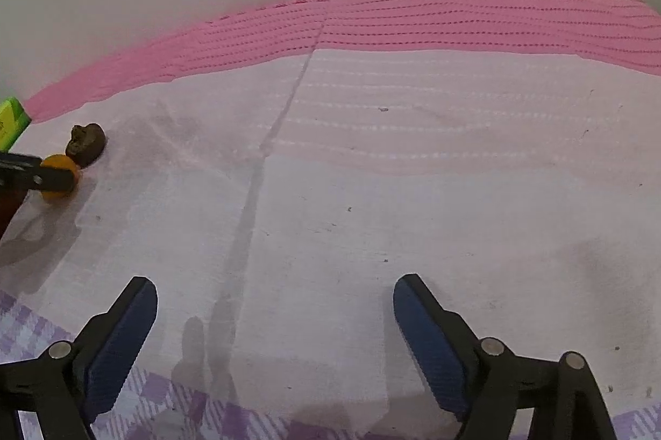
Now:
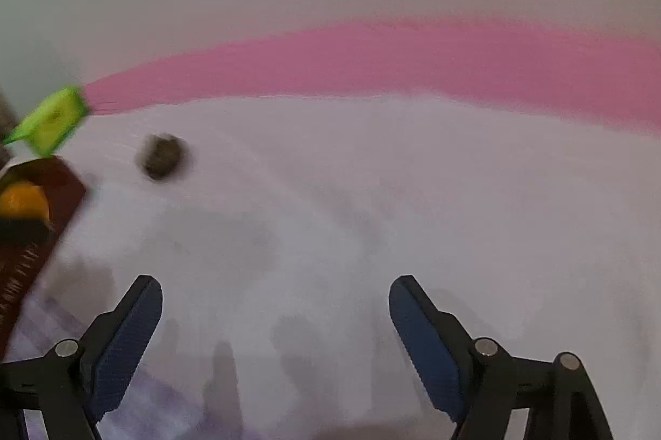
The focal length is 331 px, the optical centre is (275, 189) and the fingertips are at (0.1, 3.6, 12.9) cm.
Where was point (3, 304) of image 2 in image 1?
out of view
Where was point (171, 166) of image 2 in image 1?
[96, 153]
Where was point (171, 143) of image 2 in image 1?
[90, 129]
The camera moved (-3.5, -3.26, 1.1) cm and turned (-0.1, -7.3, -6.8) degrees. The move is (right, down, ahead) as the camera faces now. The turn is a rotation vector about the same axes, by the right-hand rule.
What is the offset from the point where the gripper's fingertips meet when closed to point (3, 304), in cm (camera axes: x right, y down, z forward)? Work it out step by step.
In image 1: out of view, so can't triangulate
Depth by eye ≈ 19.4 cm
Right of the camera ≈ -22.7 cm
Down from the camera ≈ 9.6 cm
Offset = (right, down, depth) − fingertips = (-22.7, 9.6, 19.4) − (0.1, 3.6, 12.9) = (-22.8, 6.0, 6.5) cm
Would the fingertips close on that exact spot? no
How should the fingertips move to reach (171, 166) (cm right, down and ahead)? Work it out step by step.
In image 1: (96, 153)
Lens distortion: too large to triangulate
Depth by eye ≈ 25.8 cm
Right of the camera ≈ -8.4 cm
Down from the camera ≈ -1.9 cm
Offset = (right, down, depth) − fingertips = (-8.4, -1.9, 25.8) − (0.1, 3.6, 12.9) = (-8.5, -5.5, 12.9) cm
Would the fingertips close on that exact spot? no
